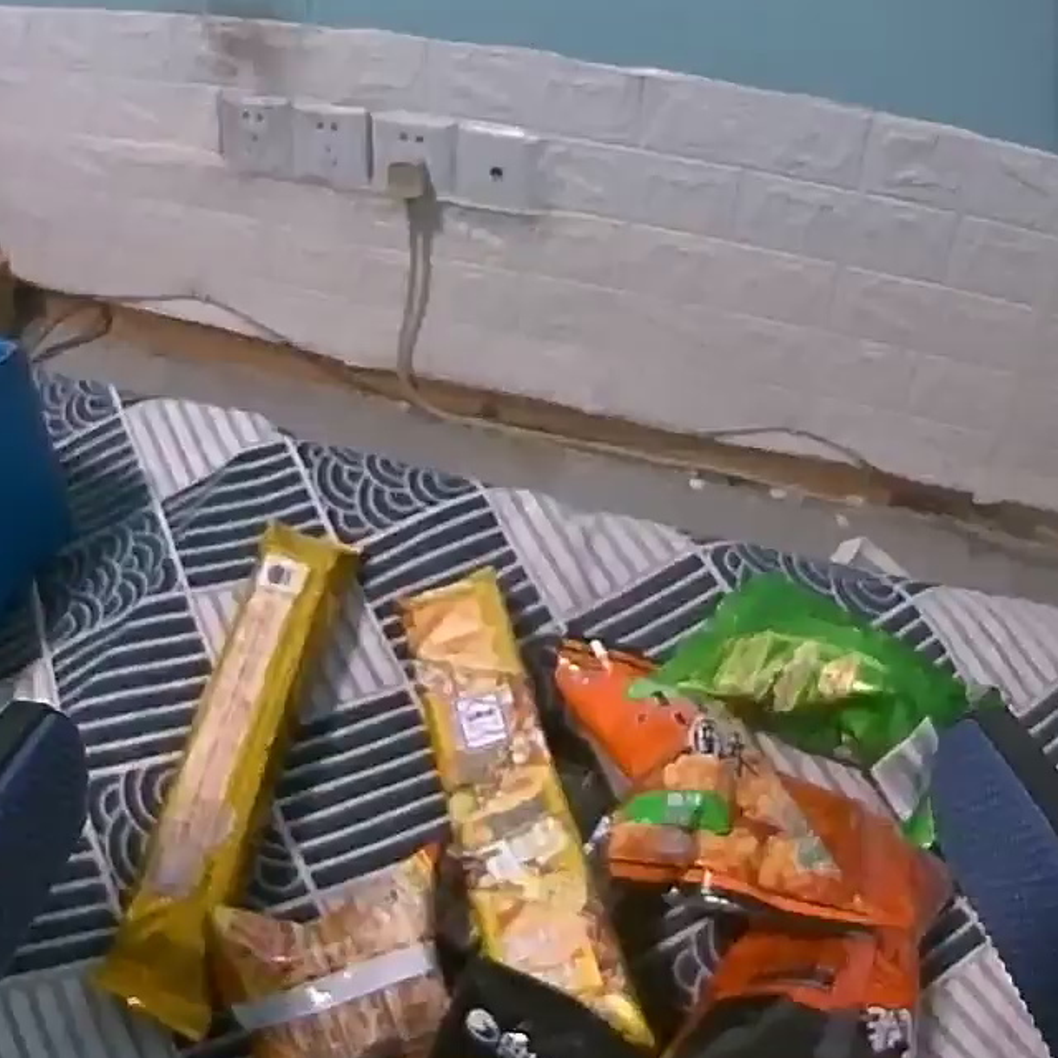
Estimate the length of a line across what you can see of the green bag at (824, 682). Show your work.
True size ≈ 5.5 cm
Endpoints: (795, 742), (858, 616)
Size in pixels = sqrt((858 - 795)^2 + (742 - 616)^2) = 141 px
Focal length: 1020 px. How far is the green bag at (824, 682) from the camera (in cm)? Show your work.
Distance = focal length * true size / size in pixels = 1020 * 5.5 / 141 = 39.8 cm
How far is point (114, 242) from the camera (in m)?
1.132
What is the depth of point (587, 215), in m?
0.933
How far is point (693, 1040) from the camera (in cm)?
25.2
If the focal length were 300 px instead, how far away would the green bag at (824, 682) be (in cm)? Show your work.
Distance = focal length * true size / size in pixels = 300 * 5.5 / 141 = 11.7 cm
